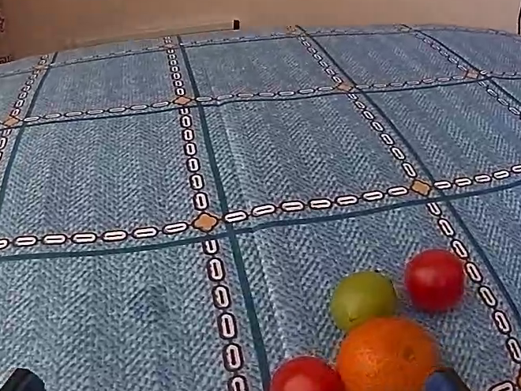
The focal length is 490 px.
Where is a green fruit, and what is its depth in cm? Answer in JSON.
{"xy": [364, 295], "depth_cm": 19.0}
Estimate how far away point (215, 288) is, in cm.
22.4
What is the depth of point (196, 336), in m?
0.21
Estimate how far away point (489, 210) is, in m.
0.26
